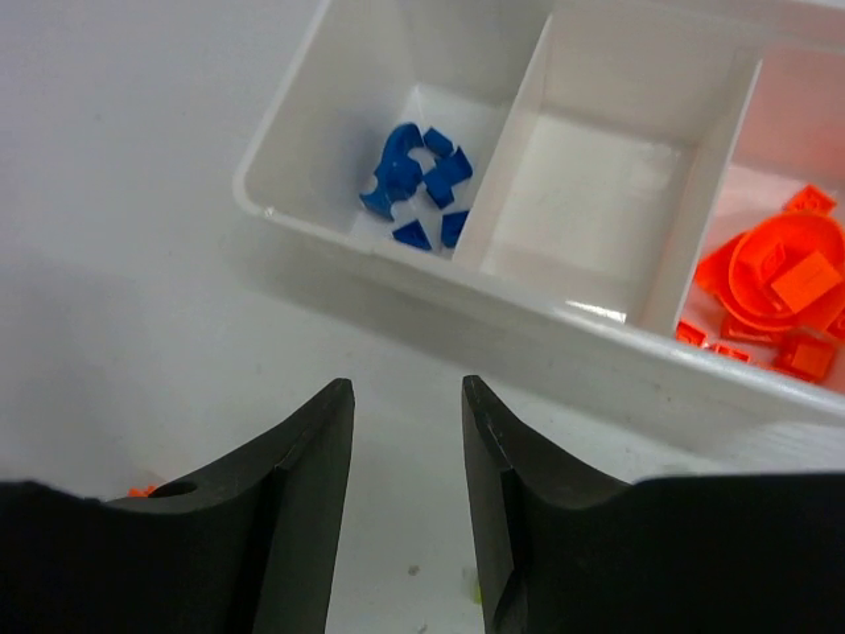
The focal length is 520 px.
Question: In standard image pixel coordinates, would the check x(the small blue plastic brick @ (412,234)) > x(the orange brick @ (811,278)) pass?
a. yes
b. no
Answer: b. no

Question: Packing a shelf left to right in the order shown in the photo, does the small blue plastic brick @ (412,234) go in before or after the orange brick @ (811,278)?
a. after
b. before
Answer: b. before

